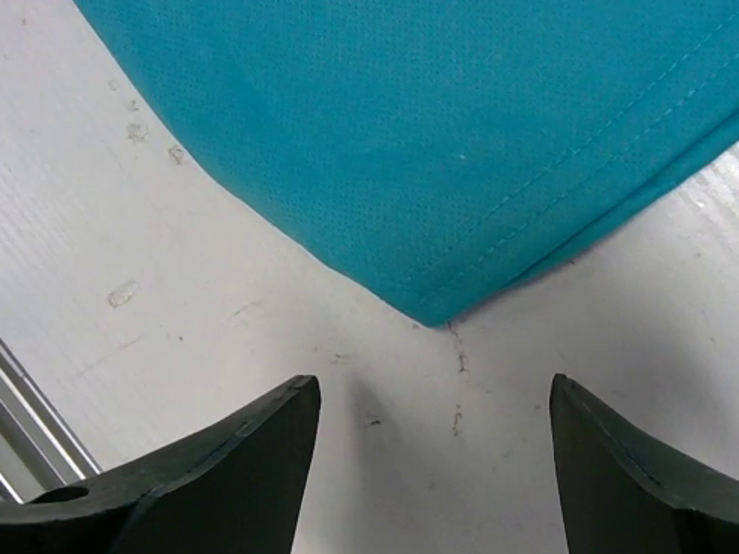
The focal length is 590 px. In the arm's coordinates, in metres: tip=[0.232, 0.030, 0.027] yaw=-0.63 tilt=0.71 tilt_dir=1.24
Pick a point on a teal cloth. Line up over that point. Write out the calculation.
Teal cloth: at (446, 121)
Going straight down, the gripper lands at: (453, 369)
Offset right in the image ≈ -0.001 m
Offset up in the image ≈ 0.067 m
Image right, in the arm's axes = (cos(yaw), sin(yaw)) = (cos(-0.63), sin(-0.63)) = (0.808, -0.589)
Image up, in the arm's axes = (-sin(yaw), cos(yaw)) = (0.589, 0.808)
Move = offset right × image right + offset up × image up = -0.001 × (0.808, -0.589) + 0.067 × (0.589, 0.808) = (0.039, 0.055) m
Goal = tip + move = (0.232, 0.030) + (0.039, 0.055) = (0.271, 0.085) m
Distance to move = √(0.039² + 0.055²) = 0.067 m
Lined up before the move (within 0.02 m)? 0.067 ≥ 0.02, so no
